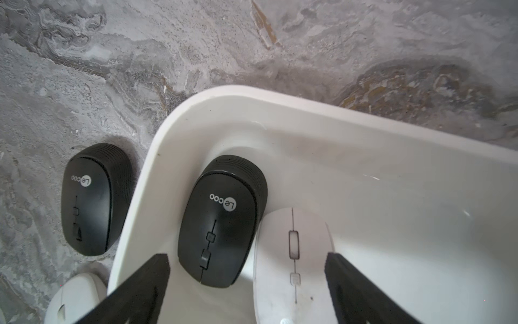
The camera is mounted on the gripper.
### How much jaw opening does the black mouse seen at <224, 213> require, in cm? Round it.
Best guess: 5 centimeters.

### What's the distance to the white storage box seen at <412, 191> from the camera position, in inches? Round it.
It's 6 inches away.

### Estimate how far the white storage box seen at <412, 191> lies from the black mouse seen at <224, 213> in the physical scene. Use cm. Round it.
It's about 15 centimeters.

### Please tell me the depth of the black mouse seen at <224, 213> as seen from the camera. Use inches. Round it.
About 5 inches.

